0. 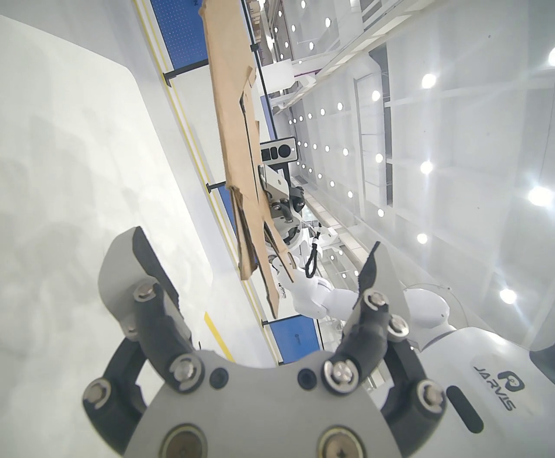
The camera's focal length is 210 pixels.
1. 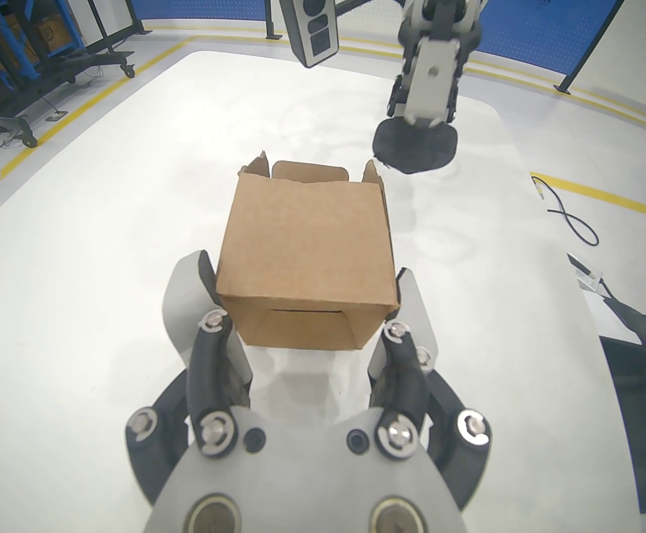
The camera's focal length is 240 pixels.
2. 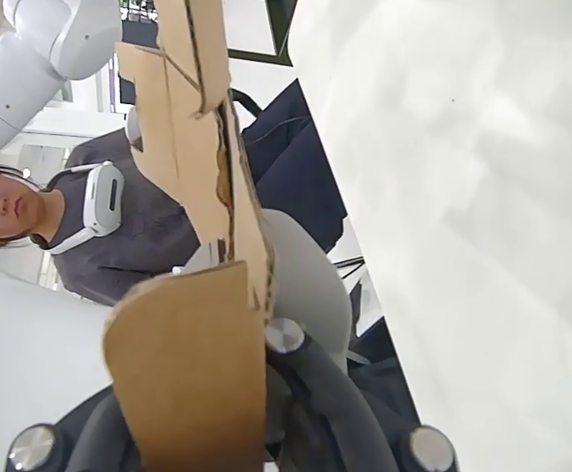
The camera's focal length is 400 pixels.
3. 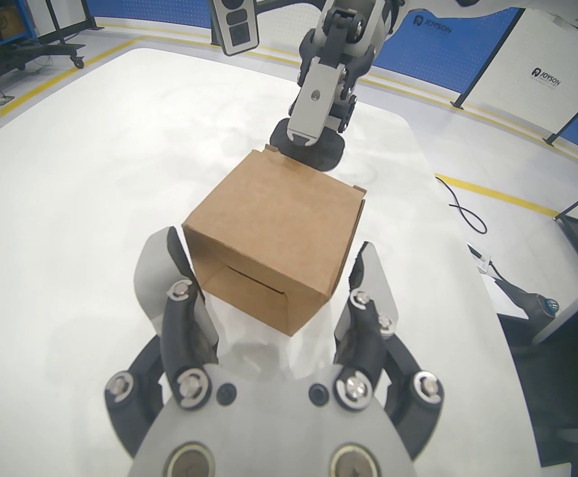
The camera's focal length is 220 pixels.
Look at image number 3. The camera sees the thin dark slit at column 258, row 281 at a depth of 0.1 meters.
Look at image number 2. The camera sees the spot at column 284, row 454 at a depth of 0.1 meters.
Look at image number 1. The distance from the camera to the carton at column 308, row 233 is 0.1 meters.
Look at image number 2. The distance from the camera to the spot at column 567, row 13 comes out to 0.2 meters.
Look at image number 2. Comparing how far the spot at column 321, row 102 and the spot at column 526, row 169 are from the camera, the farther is the spot at column 321, row 102.
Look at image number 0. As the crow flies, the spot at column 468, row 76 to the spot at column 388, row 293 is 4.6 meters.
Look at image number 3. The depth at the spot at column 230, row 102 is 0.3 meters.
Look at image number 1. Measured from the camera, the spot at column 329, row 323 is 0.1 meters away.
